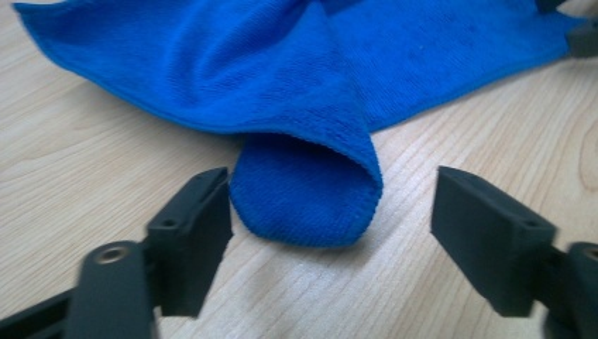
Prompt: Is the point at (536, 177) at less than 7 centimetres from the camera?
Response: nope

Prompt: i need the depth for the point at (498, 127)
Roughly is fine.
Response: 16 centimetres

Prompt: Range to the point at (440, 167)? Roughly is fine.
Response: 10 centimetres

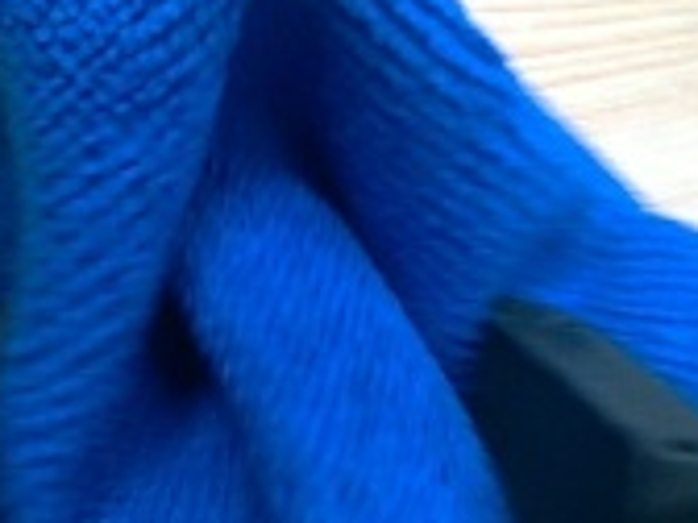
Prompt: Is the point at (263, 404) at less than 4 centimetres from the camera?
Response: nope

Prompt: i need the depth for the point at (288, 305)
Roughly is fine.
Response: 9 centimetres

Prompt: Range to the point at (612, 255)? Roughly is fine.
Response: 11 centimetres

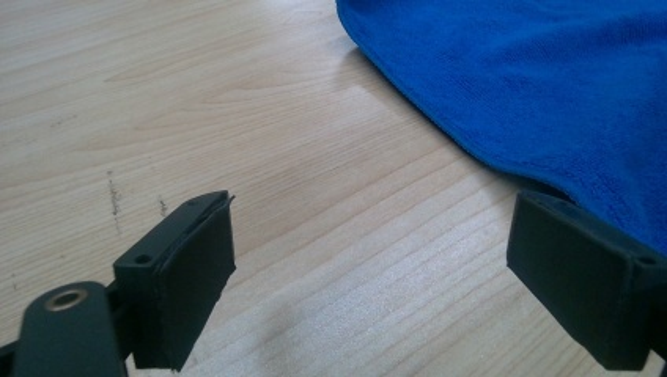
Prompt: Is the point at (490, 206) at less than 30 centimetres from the camera?
Response: yep

Prompt: i need the depth for the point at (521, 264)
Roughly is fine.
Response: 9 centimetres

Prompt: Range to the point at (491, 303)? Roughly is fine.
Response: 13 centimetres

